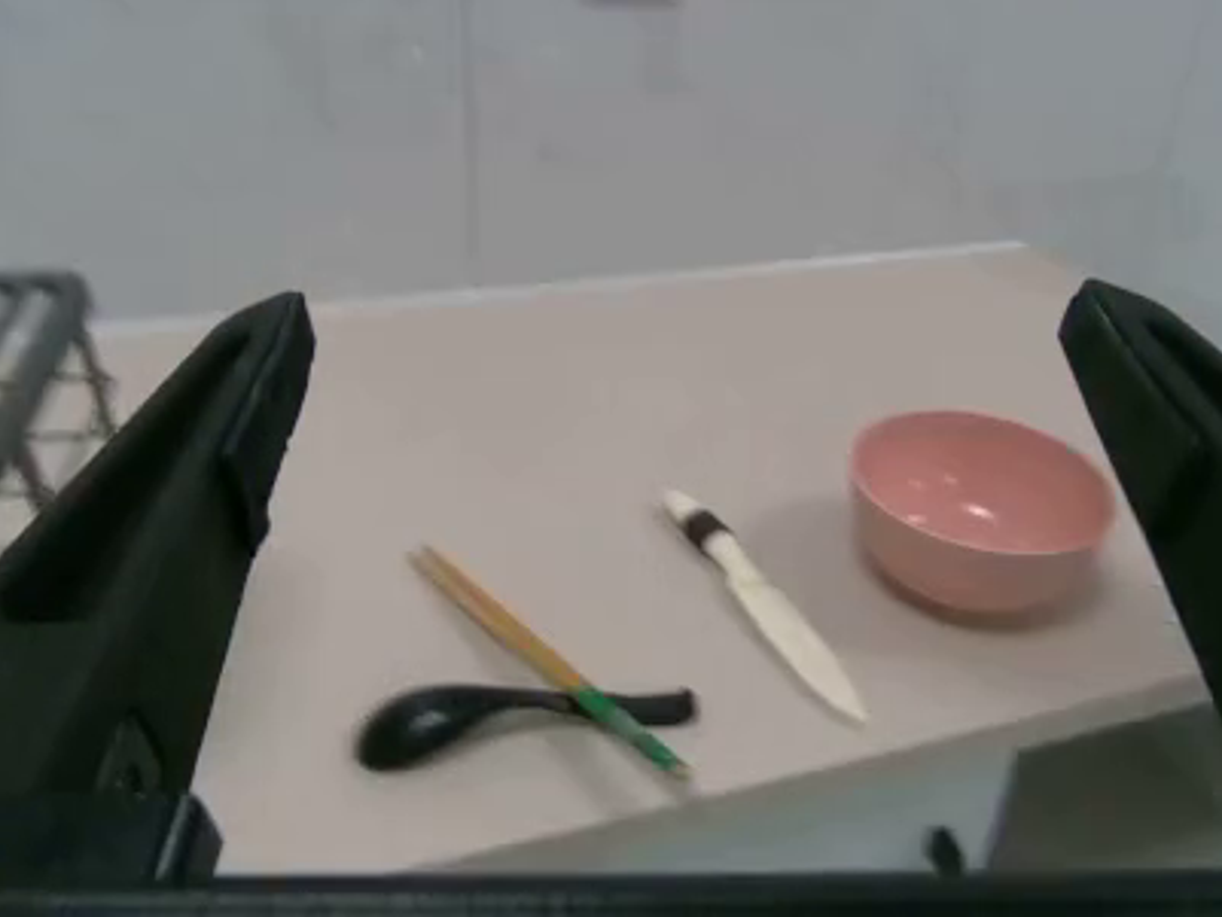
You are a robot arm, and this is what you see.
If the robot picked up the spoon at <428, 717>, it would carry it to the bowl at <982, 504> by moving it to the right in the frame.
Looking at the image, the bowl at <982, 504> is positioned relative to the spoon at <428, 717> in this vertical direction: up.
